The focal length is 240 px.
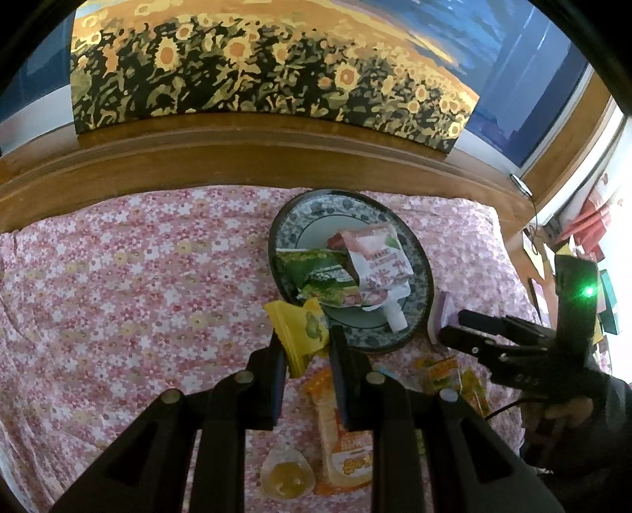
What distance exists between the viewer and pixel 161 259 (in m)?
0.17

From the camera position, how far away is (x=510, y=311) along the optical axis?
0.27m

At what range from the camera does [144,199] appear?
0.18 metres

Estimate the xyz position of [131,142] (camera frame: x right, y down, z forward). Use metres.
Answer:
(-0.147, -0.108, 0.144)

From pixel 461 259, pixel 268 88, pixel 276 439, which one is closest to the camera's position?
pixel 276 439

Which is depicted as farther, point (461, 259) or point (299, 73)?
point (461, 259)

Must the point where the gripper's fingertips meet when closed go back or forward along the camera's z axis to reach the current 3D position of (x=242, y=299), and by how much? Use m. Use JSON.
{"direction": "forward", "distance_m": 0.053}

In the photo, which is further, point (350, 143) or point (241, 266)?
point (350, 143)

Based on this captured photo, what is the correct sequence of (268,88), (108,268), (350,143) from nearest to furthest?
(108,268) < (268,88) < (350,143)

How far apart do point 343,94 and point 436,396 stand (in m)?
0.27

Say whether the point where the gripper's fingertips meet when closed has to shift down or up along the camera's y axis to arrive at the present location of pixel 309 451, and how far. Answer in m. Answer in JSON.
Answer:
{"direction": "down", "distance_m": 0.094}

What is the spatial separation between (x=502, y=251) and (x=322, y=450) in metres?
0.46

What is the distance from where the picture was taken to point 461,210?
0.33 metres

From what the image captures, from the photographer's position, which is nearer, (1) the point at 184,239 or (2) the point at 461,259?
(1) the point at 184,239

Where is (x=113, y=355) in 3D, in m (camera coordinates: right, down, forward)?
(-0.142, 0.064, 0.128)

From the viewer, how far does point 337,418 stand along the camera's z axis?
137mm

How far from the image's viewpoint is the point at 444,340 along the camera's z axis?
0.18 meters

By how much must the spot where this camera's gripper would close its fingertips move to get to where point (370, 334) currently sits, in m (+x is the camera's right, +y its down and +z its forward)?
(0.056, 0.021, 0.066)

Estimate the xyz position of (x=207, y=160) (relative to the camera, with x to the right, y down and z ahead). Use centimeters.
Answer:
(-8.6, -9.5, 18.4)

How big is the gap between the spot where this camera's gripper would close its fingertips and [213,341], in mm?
74

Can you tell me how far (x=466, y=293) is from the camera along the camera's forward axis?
0.26 meters

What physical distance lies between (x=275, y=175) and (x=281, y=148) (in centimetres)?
3.0

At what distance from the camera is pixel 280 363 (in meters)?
0.09

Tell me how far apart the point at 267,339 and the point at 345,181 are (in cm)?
18.6

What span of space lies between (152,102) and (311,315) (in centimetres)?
22.8

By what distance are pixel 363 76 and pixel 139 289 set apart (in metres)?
0.29

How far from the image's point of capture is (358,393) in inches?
2.85
